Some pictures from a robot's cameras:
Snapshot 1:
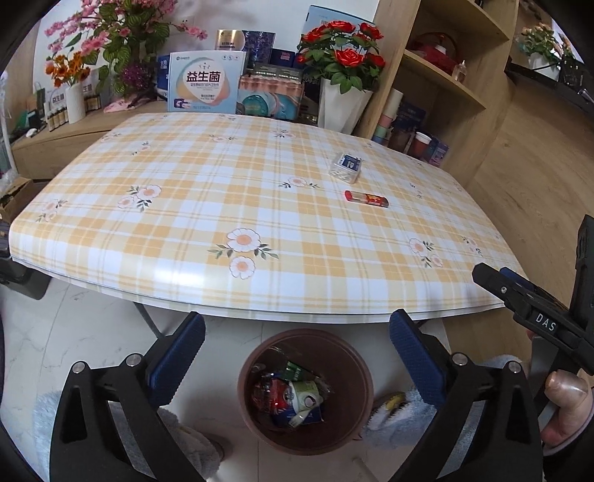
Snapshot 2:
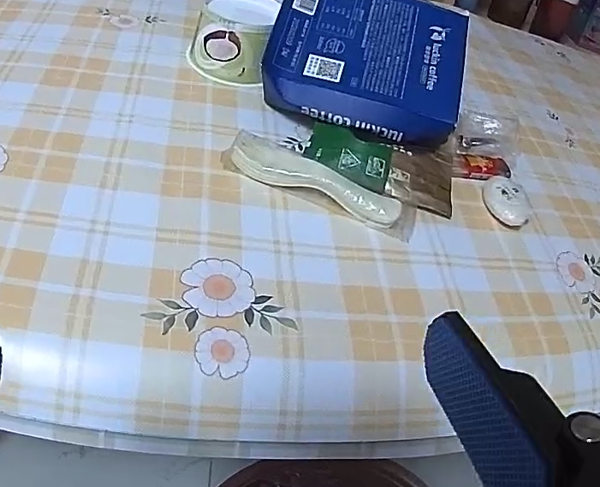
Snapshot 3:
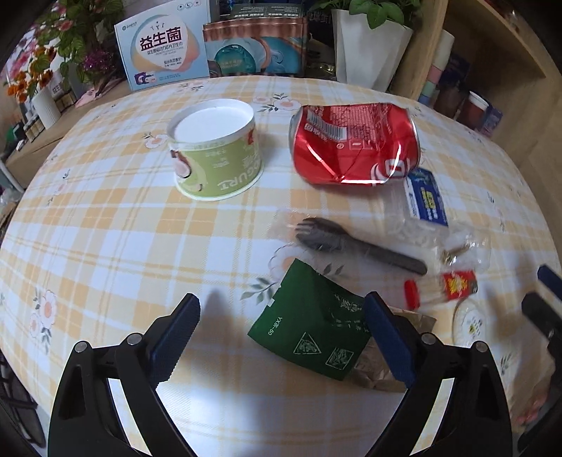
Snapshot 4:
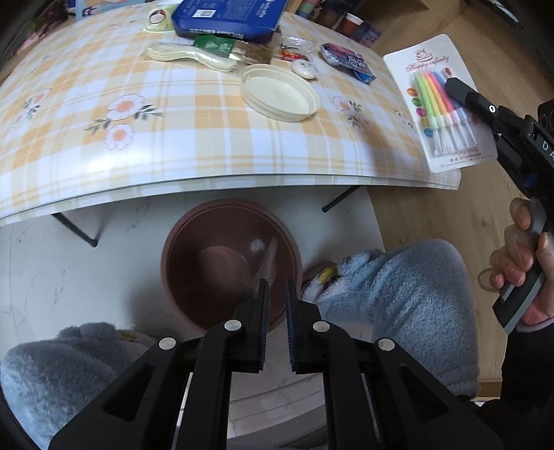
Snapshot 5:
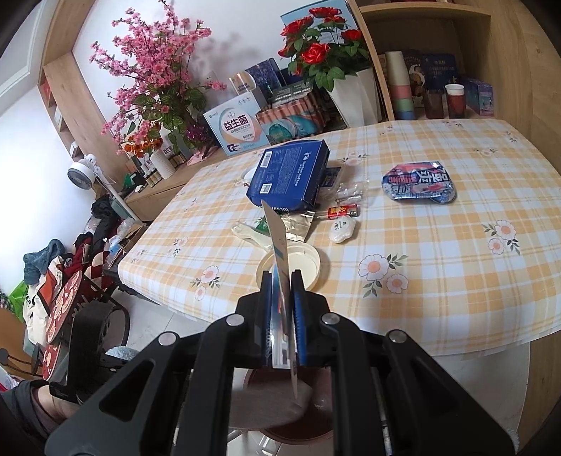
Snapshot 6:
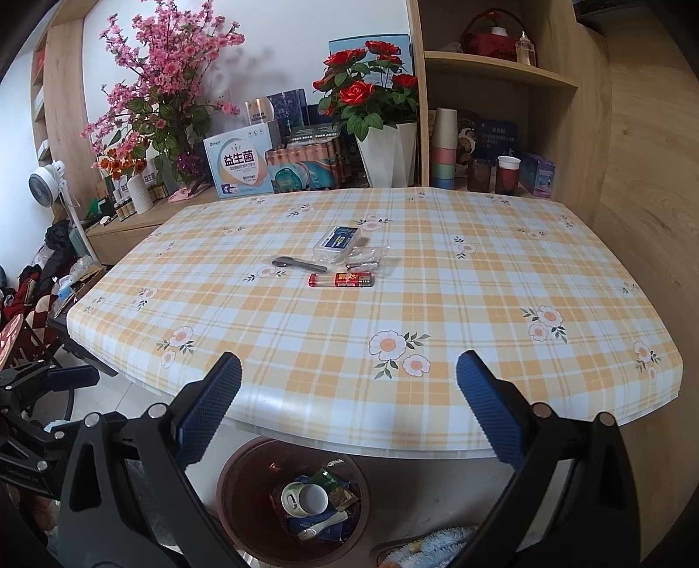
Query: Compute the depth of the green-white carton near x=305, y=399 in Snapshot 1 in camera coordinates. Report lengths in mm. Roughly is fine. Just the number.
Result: 428
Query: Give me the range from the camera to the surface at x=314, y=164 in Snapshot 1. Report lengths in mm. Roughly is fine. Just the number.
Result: 437
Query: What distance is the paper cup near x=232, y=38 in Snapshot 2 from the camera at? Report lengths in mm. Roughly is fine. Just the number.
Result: 383
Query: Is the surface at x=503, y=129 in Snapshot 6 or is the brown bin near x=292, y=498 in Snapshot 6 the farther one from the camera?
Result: surface at x=503, y=129 in Snapshot 6
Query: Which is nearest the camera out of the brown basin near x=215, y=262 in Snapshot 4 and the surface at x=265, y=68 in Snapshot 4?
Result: surface at x=265, y=68 in Snapshot 4
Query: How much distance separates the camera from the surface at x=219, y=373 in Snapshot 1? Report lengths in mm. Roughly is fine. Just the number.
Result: 558
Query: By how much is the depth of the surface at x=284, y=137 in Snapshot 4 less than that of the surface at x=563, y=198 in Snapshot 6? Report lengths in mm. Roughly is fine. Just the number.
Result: 372
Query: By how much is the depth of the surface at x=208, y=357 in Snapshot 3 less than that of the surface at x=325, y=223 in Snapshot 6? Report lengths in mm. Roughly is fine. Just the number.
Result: 410
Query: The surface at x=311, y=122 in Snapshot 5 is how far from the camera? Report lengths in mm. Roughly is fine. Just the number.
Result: 637
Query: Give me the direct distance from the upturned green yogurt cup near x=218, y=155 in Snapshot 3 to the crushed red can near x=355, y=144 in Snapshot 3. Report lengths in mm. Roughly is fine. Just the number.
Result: 101
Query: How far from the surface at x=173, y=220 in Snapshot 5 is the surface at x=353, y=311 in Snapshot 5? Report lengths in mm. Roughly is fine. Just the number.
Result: 574
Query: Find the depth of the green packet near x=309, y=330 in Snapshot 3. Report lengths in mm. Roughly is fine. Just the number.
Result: 110
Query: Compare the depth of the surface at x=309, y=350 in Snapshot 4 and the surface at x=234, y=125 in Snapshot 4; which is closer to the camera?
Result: surface at x=309, y=350 in Snapshot 4
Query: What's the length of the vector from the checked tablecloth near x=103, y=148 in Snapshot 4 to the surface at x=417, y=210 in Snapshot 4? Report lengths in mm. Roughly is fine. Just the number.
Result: 913
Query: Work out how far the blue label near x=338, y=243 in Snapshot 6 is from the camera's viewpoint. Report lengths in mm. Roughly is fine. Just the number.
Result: 398
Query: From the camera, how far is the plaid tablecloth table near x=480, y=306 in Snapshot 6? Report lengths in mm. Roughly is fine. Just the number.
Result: 303
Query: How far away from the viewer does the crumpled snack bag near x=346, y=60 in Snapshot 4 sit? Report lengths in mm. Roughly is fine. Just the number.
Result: 288
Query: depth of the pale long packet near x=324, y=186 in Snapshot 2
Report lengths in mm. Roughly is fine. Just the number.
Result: 333
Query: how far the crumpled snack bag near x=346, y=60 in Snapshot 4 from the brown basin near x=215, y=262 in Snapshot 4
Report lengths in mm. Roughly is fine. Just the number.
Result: 584
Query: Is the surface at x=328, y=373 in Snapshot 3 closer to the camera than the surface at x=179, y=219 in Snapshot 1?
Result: yes
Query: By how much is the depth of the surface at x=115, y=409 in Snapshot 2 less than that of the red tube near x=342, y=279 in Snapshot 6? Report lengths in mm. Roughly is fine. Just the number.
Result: 129
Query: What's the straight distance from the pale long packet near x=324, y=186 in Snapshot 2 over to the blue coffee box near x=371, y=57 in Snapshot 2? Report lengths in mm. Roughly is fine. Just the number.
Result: 118
